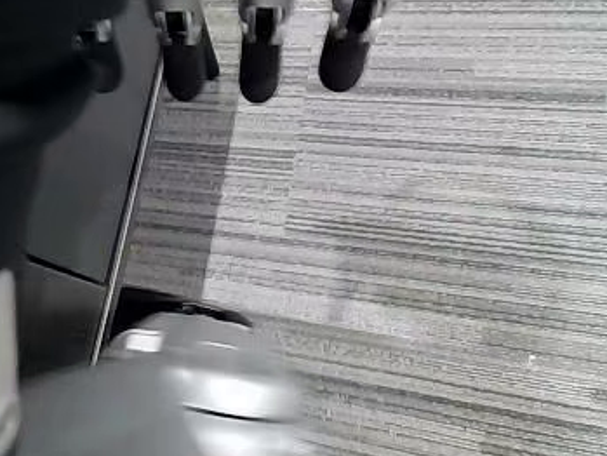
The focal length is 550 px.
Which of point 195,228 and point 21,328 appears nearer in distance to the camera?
point 21,328

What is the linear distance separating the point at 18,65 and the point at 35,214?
25.8 cm

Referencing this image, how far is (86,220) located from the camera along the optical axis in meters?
0.34

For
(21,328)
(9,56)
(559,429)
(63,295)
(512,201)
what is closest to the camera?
(9,56)

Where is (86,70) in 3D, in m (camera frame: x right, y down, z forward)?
(-0.028, -0.021, 0.068)

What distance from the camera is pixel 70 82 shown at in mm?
64

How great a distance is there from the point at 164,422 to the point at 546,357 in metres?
0.52

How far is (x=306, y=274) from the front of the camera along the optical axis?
631mm

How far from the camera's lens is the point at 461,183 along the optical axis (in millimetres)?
649

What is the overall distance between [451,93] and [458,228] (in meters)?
0.17

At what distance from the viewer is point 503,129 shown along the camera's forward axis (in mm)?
663

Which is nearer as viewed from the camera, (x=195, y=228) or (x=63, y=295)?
(x=63, y=295)

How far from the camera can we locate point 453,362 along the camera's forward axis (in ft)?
1.96

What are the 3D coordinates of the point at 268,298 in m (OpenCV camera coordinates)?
(-0.040, 0.081, 0.626)

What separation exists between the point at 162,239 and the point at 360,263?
238 millimetres

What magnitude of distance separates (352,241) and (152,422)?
1.614ft

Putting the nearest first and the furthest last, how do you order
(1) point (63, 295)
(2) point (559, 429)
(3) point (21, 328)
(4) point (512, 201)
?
(3) point (21, 328) < (1) point (63, 295) < (2) point (559, 429) < (4) point (512, 201)

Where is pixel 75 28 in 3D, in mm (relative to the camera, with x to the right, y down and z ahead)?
(-27, -24, 63)

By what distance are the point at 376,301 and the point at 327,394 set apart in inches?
4.42

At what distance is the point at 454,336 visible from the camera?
1.980ft

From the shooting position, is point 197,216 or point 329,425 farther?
point 197,216

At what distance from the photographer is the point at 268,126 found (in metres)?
0.69

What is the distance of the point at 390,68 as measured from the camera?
2.278 feet
